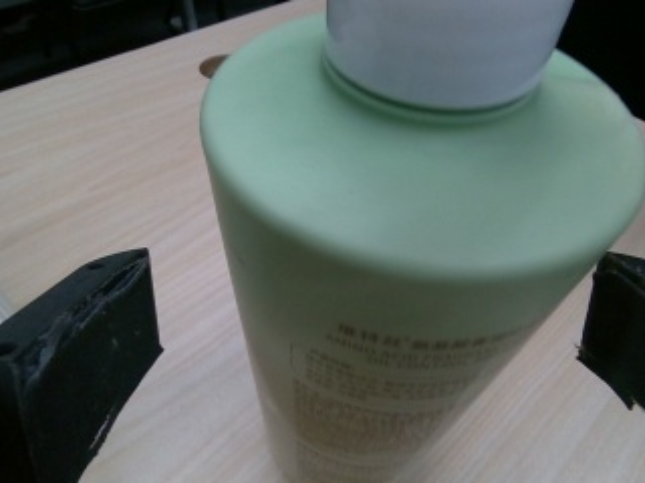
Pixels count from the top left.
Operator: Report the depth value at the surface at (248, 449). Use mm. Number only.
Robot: 206
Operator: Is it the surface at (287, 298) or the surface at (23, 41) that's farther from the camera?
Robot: surface at (23, 41)
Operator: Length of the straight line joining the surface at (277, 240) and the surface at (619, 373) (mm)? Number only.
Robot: 68
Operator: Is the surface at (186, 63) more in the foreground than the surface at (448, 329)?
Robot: No.
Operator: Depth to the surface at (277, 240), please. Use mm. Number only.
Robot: 67
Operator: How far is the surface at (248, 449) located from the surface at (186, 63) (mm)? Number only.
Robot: 370
